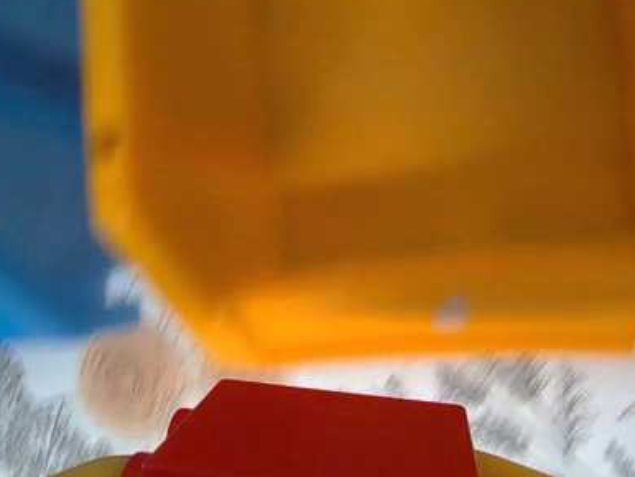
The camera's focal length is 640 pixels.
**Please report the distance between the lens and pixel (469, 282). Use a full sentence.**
Pixel (469, 282) has a depth from the camera of 0.141 m.

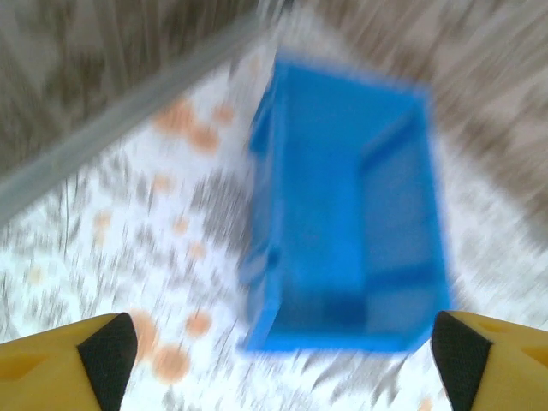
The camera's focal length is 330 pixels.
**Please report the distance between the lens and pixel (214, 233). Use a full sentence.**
Pixel (214, 233) has a depth from the camera of 0.332 m.

